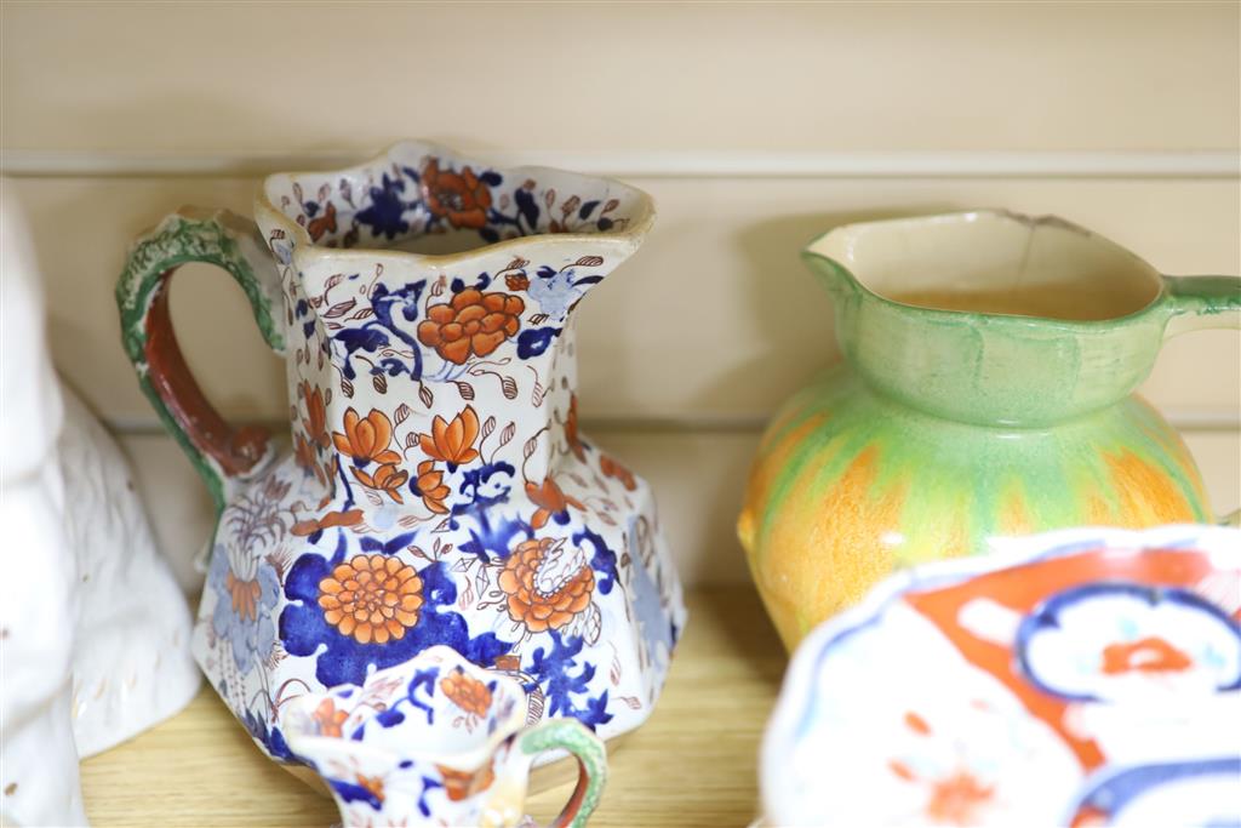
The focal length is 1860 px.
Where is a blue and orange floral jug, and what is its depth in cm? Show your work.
Position in the image: (415, 441)
Edges: (330, 172), (533, 719)
Apparent span = √((533 − 330)² + (719 − 172)²) = 583 px
True span ≈ 17.6 cm
Depth = focal length × true span / apparent span = 1860 × 17.6 / 583 = 56.2 cm
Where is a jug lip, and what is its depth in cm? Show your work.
Position in the image: (474, 251)
Edges: (255, 210), (653, 217)
Apparent span = √((653 − 255)² + (217 − 210)²) = 398 px
True span ≈ 11.1 cm
Depth = focal length × true span / apparent span = 1860 × 11.1 / 398 = 51.9 cm
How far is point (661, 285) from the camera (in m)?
0.660
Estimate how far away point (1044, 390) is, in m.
0.542
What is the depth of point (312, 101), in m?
0.631
